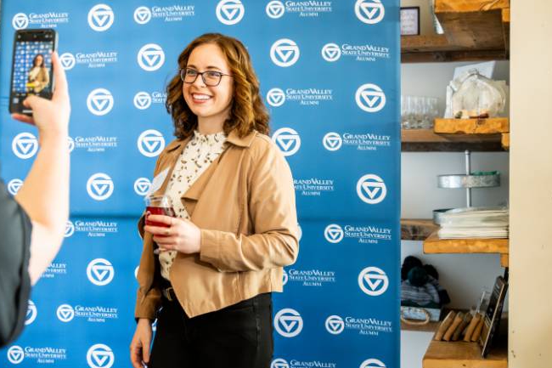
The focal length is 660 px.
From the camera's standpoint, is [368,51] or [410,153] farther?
[410,153]

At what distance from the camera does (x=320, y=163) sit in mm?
2387

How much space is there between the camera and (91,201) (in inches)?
101

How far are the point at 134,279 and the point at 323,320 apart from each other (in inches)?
29.3

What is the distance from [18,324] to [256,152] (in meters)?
1.08

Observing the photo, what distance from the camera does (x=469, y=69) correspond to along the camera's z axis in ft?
9.31

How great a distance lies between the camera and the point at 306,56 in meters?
2.41

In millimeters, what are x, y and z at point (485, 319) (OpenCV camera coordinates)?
(817, 530, 2595)

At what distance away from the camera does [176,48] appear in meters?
2.51

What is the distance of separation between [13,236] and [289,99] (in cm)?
177

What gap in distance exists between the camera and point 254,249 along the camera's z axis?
168 centimetres

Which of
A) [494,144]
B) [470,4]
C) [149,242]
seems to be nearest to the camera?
[149,242]

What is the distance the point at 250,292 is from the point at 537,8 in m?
1.37

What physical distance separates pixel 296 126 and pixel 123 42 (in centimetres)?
76

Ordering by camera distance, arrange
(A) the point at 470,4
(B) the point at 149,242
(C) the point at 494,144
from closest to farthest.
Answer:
1. (B) the point at 149,242
2. (A) the point at 470,4
3. (C) the point at 494,144

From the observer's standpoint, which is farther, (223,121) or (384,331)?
(384,331)

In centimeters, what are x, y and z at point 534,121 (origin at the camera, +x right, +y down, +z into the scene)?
(86, -21, 222)

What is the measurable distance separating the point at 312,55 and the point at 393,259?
31.0 inches

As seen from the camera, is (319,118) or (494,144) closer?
(319,118)

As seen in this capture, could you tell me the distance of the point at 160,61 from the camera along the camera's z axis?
2.53 metres

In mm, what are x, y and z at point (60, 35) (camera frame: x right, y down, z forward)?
(-860, -594, 2611)

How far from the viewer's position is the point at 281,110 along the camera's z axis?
2.43 metres

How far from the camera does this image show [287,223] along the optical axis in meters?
1.75
